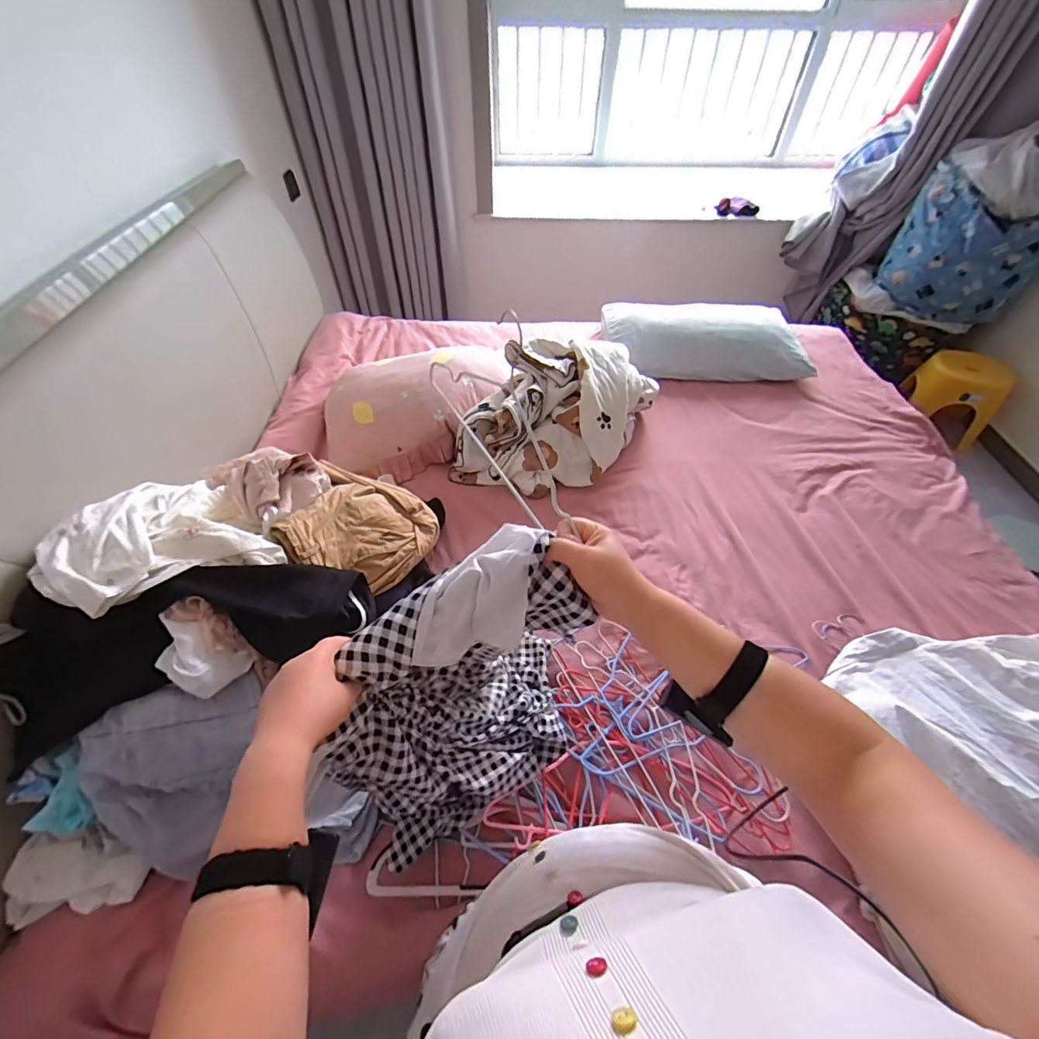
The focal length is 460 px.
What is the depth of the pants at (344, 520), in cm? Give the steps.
Edge pixels: (275, 521), (407, 575)
Actual size ≈ 28.1 cm
Size in pixels = sqrt((407 - 275)^2 + (575 - 521)^2) = 143 px
Distance = focal length * actual size / size in pixels = 460 * 28.1 / 143 = 90.4 cm
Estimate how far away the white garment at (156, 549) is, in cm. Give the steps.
Edge pixels: (44, 596), (261, 534)
Actual size ≈ 36.3 cm
Size in pixels = sqrt((261 - 44)^2 + (596 - 534)^2) = 226 px
Distance = focal length * actual size / size in pixels = 460 * 36.3 / 226 = 73.9 cm
